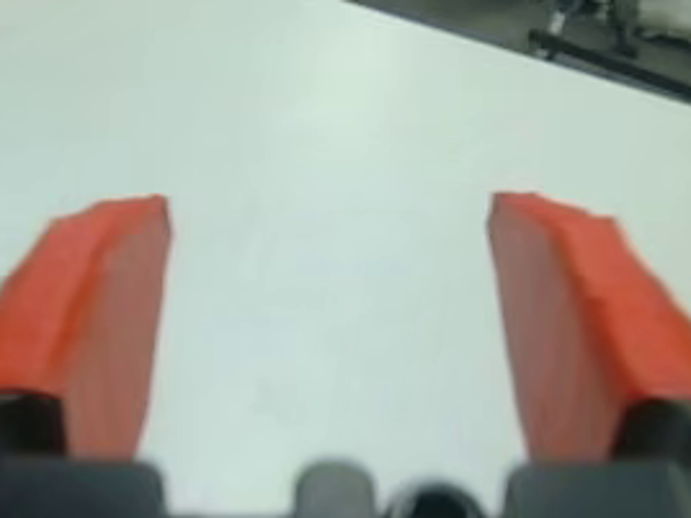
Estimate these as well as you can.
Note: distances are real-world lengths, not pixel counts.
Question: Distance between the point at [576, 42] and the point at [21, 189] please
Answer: approx. 113.3 inches

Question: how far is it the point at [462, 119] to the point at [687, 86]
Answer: approx. 99.1 inches

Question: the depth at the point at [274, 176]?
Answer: approx. 16.5 inches

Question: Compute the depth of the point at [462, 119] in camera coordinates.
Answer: approx. 20.6 inches

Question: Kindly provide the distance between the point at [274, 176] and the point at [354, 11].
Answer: approx. 12.0 inches

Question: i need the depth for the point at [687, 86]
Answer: approx. 107.4 inches

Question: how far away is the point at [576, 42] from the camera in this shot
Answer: approx. 115.9 inches

